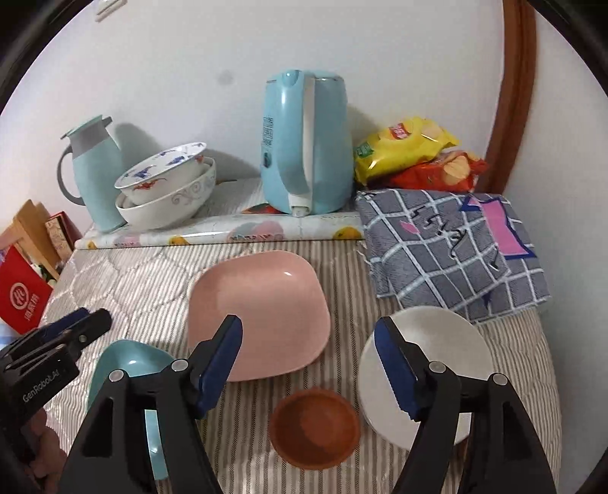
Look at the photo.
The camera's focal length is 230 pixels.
Prompt: At what distance from the camera does the checked cloth at [448, 243] appear?
[a] 253 mm
[b] 369 mm
Response: a

Prompt: Depth estimate for the blue plate at [129, 357], please.
[a] 170 mm
[b] 85 mm
Response: a

Prompt: Who's farther from the camera here, the white bowl at [429, 342] or the spot at pixel [326, 116]?
[a] the white bowl at [429, 342]
[b] the spot at pixel [326, 116]
Response: b

Prompt: Which of the two, the spot at pixel [151, 301] or the small brown saucer at [314, 433], is further from the camera?
[a] the small brown saucer at [314, 433]
[b] the spot at pixel [151, 301]
Response: b

Prompt: Could you tell me how far apart the small brown saucer at [314, 433] and the spot at pixel [440, 357] really are?
[a] 133 mm
[b] 40 mm
[c] 73 mm
Response: a

Prompt: Estimate the real-world distance between the white bowl at [429, 342] and the checked cloth at [448, 243].
[a] 132 mm
[b] 35 mm
[c] 68 mm
Response: a

Prompt: What's the range from the camera to the spot at pixel [420, 395]?
[a] 294 mm
[b] 63 mm
[c] 636 mm
[d] 136 mm
Response: b

